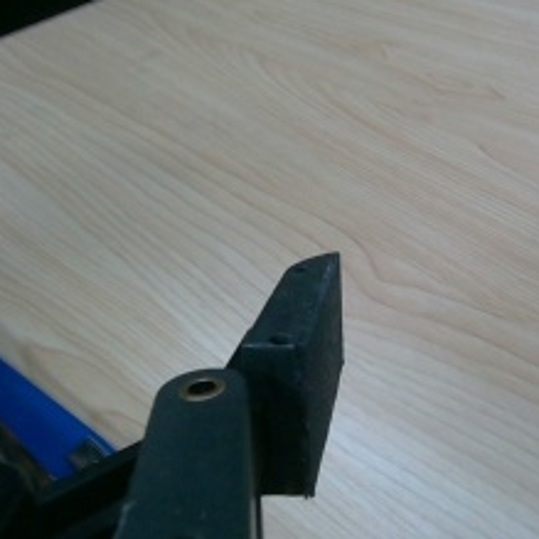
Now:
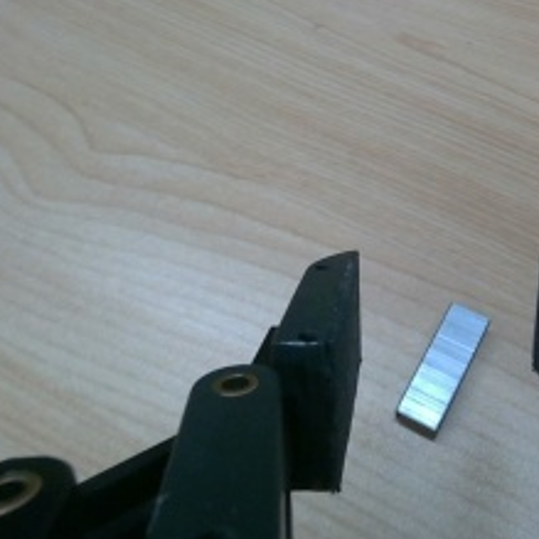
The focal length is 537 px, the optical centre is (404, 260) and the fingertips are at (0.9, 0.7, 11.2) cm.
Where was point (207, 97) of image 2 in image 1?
[469, 245]
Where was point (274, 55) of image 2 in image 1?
[522, 216]
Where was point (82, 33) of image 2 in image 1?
[365, 184]
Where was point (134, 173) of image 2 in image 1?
[412, 303]
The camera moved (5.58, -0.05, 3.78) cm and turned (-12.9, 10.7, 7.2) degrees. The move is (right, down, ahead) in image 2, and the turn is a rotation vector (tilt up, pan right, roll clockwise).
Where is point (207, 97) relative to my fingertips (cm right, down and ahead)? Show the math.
Same point in image 1: (469, 245)
Lens distortion: small
Corrected for the turn = (469, 245) rotated by (12.9, -10.7, -7.2) degrees = (358, 119)
Parallax in x = 358 - 207 = 151 px
Pixels from centre = 358 - 404 = -46 px
Depth = (focal length * move right - pixels from centre * move ahead) / parallax = (537 * 5.58 - (-46) * 3.78) / 151 = (2996.46 - (-173.88)) / 151 = 3170.34 / 151 = 21.0 cm
Right of the camera = (x - centre x) * depth / focal length = (207 - 404) * 21.0 / 537 = -7.7 cm
Down from the camera = (y - centre y) * depth / focal length = (97 - 260) * 21.0 / 537 = -6.4 cm
Offset = (right, down, depth) - fingertips = (-7.7, -6.4, 21.0) - (0.9, 0.7, 11.2) = (-8.6, -7.1, 9.8) cm
Between the fingers? no
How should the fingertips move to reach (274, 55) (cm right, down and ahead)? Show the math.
Same point in image 1: (522, 216)
Lens distortion: small
Corrected for the turn = (522, 216) rotated by (12.9, -10.7, -7.2) degrees = (408, 84)
Parallax in x = 408 - 274 = 134 px
Pixels from centre = 408 - 404 = 4 px
Depth = (focal length * move right - pixels from centre * move ahead) / parallax = (537 * 5.58 - 4 * 3.78) / 134 = (2996.46 - 15.12) / 134 = 2981.34 / 134 = 22.2 cm
Right of the camera = (x - centre x) * depth / focal length = (274 - 404) * 22.2 / 537 = -5.4 cm
Down from the camera = (y - centre y) * depth / focal length = (55 - 260) * 22.2 / 537 = -8.5 cm
Offset = (right, down, depth) - fingertips = (-5.4, -8.5, 22.2) - (0.9, 0.7, 11.2) = (-6.3, -9.2, 11.0) cm
Between the fingers? no
